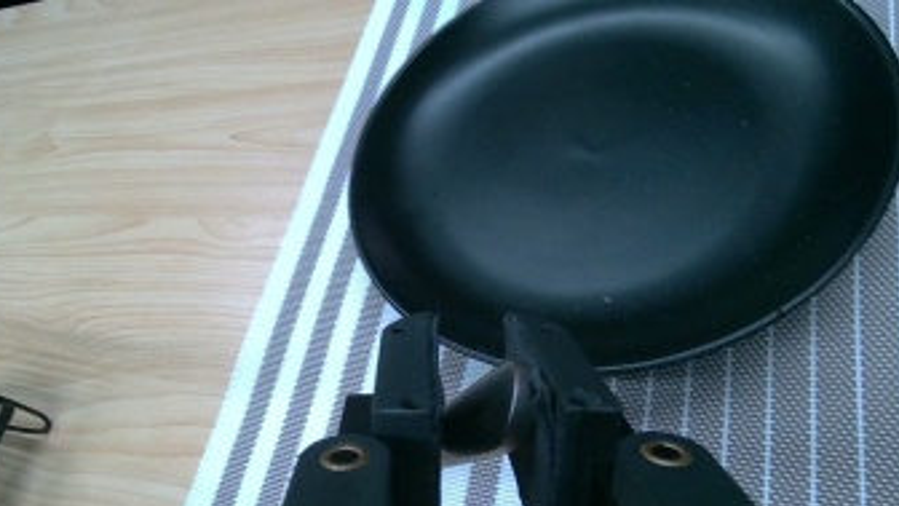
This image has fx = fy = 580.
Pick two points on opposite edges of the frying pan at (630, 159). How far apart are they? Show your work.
Physical size: about 20.4 cm
Edges: (351, 186), (894, 186)
Size in the image = 894 - 351 = 543 px
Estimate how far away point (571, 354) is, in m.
0.092
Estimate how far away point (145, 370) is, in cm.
30.3
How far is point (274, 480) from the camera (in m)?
0.250
